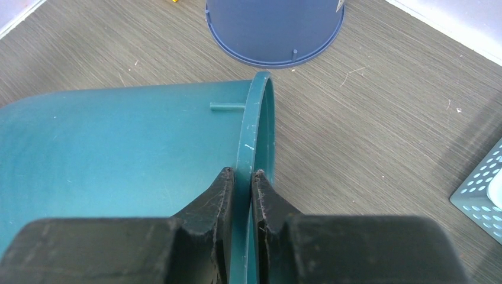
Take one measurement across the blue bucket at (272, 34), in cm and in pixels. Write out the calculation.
True span ≈ 21.1 cm
Edges: (212, 34), (337, 34)
Span in pixels = 337 - 212 = 125 px
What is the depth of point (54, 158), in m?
0.171
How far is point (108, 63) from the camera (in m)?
0.448
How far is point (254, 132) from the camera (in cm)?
15.7
